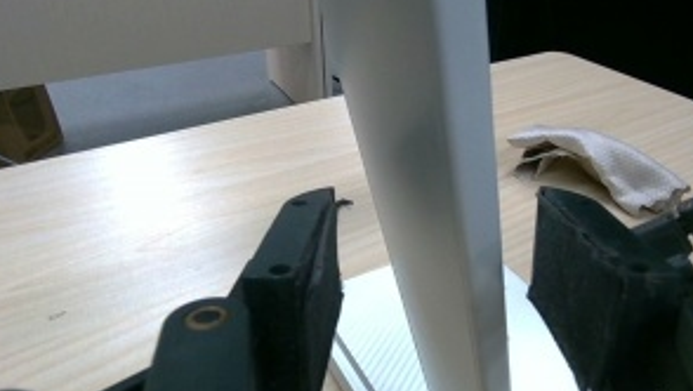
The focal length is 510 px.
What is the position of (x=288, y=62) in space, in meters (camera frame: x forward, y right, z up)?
(2.060, -0.223, 0.529)

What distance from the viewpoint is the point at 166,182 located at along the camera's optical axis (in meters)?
0.423

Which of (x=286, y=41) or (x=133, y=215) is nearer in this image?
(x=133, y=215)

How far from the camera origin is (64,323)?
30.1 centimetres

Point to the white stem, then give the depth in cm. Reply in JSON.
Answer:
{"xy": [418, 166], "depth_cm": 9.4}

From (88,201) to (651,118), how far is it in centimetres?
52.1

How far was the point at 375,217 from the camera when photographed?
1.221ft

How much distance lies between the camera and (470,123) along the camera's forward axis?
8.0 centimetres

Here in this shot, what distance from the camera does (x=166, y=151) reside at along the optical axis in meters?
0.468

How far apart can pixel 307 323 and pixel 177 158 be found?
40.8 centimetres

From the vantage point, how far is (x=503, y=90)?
0.567 meters

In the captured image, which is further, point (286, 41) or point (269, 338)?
point (286, 41)

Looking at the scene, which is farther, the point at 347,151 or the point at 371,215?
the point at 347,151

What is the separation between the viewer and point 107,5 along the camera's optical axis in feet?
4.783

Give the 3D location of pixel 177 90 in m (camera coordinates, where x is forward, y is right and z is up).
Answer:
(2.320, -0.730, 0.460)

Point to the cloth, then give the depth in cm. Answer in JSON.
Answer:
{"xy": [592, 161], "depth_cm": 36.5}

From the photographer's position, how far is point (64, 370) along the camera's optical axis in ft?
0.898

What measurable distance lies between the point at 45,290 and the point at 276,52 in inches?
76.55

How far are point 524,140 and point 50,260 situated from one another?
0.345m
